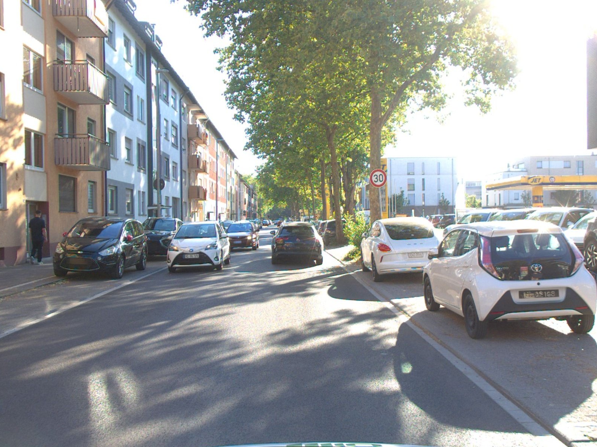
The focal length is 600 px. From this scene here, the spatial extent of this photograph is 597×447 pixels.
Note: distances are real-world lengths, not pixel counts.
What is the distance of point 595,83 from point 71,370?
40.8 m

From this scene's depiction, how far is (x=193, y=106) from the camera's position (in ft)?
197

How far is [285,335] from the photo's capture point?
848cm

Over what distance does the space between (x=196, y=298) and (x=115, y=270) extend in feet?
16.7

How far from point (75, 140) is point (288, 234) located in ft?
39.0

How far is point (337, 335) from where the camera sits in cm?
849

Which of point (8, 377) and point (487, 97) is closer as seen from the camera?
point (8, 377)

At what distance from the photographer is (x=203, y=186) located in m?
66.5

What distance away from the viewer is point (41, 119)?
22.7m

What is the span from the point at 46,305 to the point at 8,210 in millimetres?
8948

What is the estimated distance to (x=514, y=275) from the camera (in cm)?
775

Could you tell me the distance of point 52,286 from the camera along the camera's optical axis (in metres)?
15.6

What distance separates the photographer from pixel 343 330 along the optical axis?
8853 mm

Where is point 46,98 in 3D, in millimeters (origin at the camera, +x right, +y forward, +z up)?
(-9691, 23216, 4587)

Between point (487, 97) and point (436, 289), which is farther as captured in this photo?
point (487, 97)

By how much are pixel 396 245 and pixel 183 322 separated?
6388 millimetres

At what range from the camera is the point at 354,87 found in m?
17.6

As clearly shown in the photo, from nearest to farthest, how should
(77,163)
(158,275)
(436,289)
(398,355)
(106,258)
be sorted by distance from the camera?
(398,355), (436,289), (106,258), (158,275), (77,163)

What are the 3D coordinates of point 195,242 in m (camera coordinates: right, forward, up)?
(-3.25, 19.13, -0.58)

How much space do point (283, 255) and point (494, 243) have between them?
40.2 ft

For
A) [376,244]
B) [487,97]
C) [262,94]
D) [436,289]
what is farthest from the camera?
[262,94]

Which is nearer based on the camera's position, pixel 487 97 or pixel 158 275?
pixel 158 275

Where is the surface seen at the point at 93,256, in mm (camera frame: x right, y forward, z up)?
(-5592, 16443, -857)
